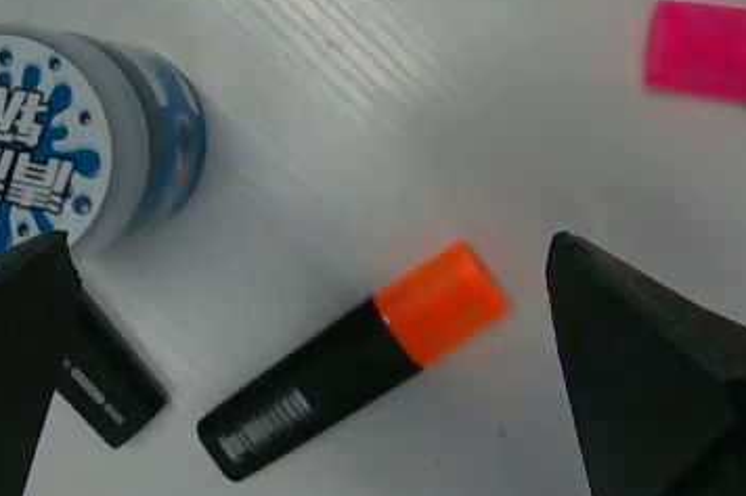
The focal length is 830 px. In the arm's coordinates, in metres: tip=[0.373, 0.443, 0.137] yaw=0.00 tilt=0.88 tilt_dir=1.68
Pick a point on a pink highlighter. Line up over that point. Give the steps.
Pink highlighter: pixel (726, 53)
Going straight down, the gripper lands at: (372, 208)
Offset right in the picture ≈ 0.101 m
Offset up in the picture ≈ 0.046 m
Picture right, in the arm's axes = (cos(yaw), sin(yaw)) = (cos(0.00), sin(0.00)) = (1.000, 0.000)
Picture up, in the arm's axes = (-sin(yaw), cos(yaw)) = (0.000, 1.000)
Move = offset right * picture right + offset up * picture up = 0.101 * (1.000, 0.000) + 0.046 * (0.000, 1.000) = (0.101, 0.046) m
Goal = tip + move = (0.373, 0.443) + (0.101, 0.046) = (0.474, 0.489) m
Distance to move = sqrt(0.101^2 + 0.046^2) = 0.111 m
Lined up to begin with (within 0.02 m)? 0.111 >= 0.02, so no
